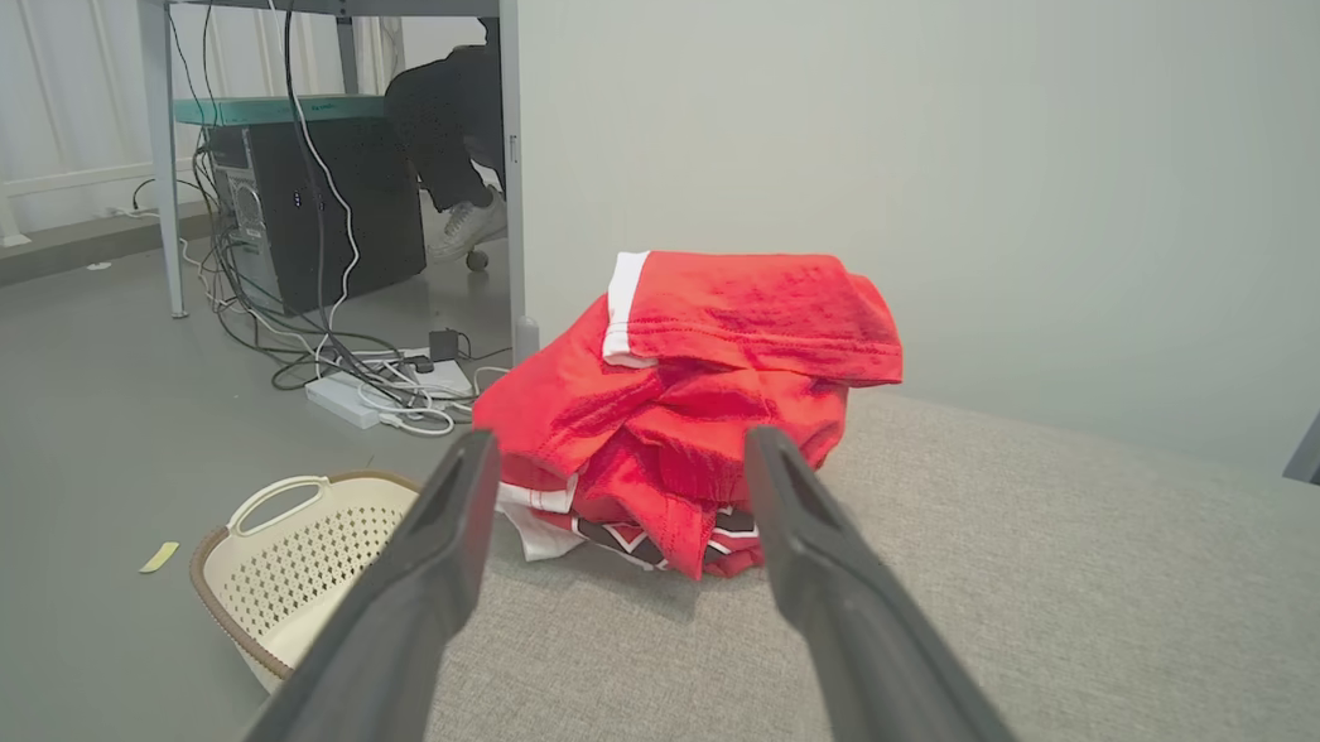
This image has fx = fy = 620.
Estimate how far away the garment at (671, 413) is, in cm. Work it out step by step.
Physical size ≈ 18.7 cm
Opposite edges: (562, 557), (792, 255)
Size in pixels = √((792 - 562)² + (557 - 255)²) = 380 px
Distance = focal length × physical size / size in pixels = 620 × 18.7 / 380 = 30.5 cm
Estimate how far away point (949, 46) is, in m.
0.629
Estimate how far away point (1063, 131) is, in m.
0.619
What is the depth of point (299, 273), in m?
1.428
